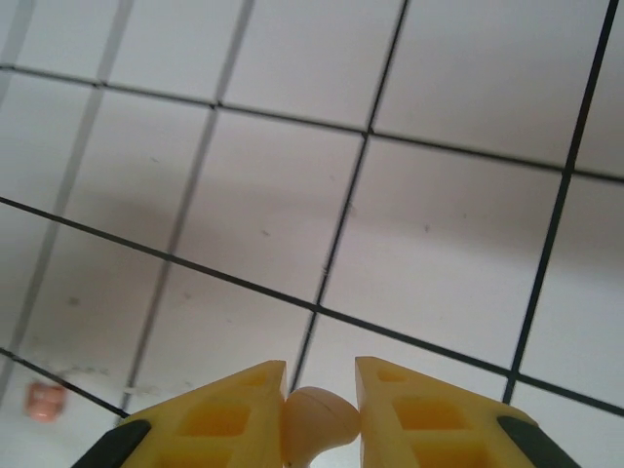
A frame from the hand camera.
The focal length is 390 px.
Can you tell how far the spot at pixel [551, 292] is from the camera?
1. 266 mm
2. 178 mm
2.
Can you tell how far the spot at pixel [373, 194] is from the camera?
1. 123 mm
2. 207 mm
2.
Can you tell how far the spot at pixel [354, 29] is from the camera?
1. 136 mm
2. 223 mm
2.
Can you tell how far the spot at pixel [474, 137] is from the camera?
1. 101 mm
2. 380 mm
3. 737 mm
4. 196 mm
4.
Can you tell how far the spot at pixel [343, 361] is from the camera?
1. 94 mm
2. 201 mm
2.
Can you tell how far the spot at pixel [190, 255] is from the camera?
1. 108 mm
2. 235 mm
2.
